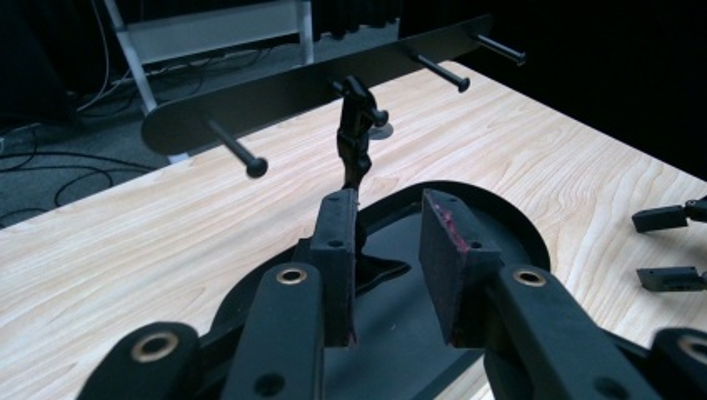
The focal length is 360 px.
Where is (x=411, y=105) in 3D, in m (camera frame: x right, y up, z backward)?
(0.082, 0.137, -0.522)

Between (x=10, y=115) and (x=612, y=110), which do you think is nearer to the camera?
(x=612, y=110)

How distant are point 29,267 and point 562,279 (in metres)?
0.47

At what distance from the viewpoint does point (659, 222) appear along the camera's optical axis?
1.160ft

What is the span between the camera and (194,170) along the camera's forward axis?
1.337 feet

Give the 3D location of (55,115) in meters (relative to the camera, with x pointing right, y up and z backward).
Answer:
(-1.045, 0.297, -1.258)

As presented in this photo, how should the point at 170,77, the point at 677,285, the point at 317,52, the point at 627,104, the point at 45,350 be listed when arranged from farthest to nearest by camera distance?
the point at 317,52 > the point at 170,77 > the point at 627,104 > the point at 677,285 > the point at 45,350

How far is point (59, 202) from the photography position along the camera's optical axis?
4.021 ft

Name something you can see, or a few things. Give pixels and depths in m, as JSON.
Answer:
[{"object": "post", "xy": [354, 139], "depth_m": 0.185}]

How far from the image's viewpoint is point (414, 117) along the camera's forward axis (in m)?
0.50

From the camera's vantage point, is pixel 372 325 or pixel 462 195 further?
pixel 462 195

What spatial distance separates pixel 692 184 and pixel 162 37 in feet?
5.26

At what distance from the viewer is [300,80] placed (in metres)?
0.17

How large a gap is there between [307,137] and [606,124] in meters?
0.63

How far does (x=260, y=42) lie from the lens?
200.9 cm

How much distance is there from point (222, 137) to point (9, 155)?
1764 mm

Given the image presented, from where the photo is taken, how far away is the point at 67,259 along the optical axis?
0.32 m

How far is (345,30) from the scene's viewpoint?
2.28 metres
